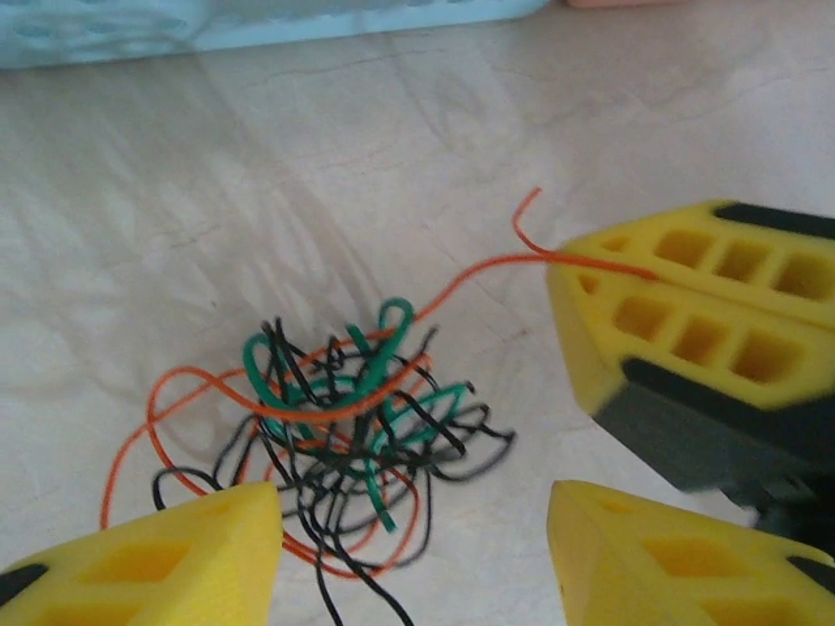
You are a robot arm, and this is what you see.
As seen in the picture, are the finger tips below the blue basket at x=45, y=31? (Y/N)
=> Y.
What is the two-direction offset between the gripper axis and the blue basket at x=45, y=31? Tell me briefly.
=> Roughly 8.6 centimeters left and 8.0 centimeters up.
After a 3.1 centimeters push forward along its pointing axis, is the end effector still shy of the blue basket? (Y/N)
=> Y.
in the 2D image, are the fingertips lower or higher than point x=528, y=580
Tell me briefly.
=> In the 2D image, the fingertips appear higher than point x=528, y=580.
